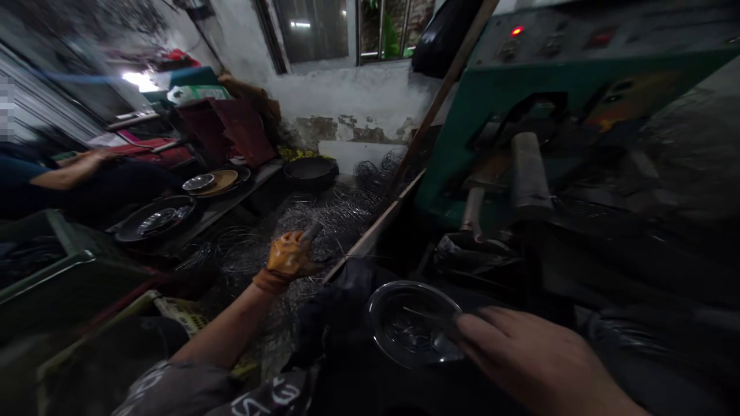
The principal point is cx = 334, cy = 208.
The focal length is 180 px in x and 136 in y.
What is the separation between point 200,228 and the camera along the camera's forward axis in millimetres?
1021

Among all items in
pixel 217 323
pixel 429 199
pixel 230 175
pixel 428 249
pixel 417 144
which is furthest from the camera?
pixel 230 175

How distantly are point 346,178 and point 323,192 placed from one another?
416mm

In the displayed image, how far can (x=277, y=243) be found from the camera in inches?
14.40

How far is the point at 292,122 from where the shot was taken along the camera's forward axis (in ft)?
4.91

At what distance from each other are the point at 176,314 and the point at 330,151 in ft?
5.46

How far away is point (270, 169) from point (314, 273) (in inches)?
47.43

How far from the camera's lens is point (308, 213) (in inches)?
50.24

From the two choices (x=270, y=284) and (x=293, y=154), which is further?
(x=293, y=154)

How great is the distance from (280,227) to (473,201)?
3.902 ft

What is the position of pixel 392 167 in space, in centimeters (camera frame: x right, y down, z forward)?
(36.3, -33.7, 112.6)

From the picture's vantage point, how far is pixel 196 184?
112.5 cm

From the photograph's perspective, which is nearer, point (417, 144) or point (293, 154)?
point (417, 144)

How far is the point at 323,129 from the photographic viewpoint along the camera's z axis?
1461 mm

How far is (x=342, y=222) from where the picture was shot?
104.4 centimetres

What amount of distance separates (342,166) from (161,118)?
1.39 m

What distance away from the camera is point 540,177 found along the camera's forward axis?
277mm

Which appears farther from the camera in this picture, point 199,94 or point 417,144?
point 199,94

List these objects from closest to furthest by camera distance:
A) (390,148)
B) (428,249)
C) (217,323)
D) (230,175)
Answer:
(217,323) → (428,249) → (230,175) → (390,148)

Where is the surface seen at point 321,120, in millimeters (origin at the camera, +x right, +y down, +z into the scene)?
(-96, -898, 1384)

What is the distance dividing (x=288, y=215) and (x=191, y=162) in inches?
54.60

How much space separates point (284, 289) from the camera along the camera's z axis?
335 millimetres

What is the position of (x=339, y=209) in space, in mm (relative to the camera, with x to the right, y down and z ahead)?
(31, 12, 1091)
